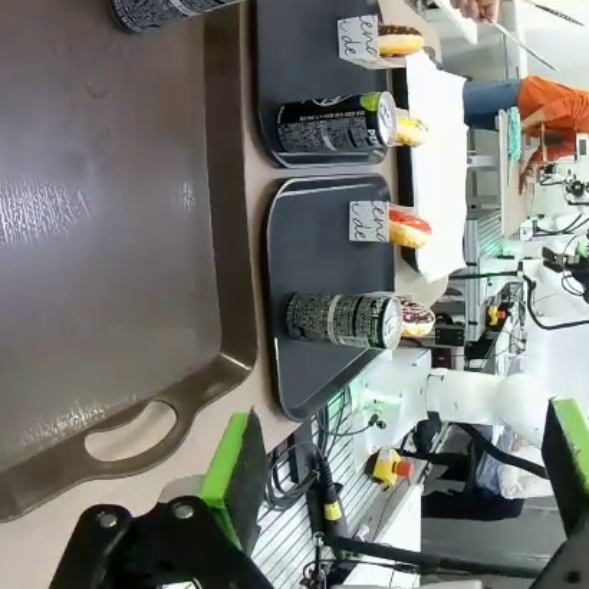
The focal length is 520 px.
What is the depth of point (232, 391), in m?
0.453
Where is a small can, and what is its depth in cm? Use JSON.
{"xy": [339, 319], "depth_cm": 50.3}
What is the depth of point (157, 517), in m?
0.105
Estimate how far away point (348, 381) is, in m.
0.657
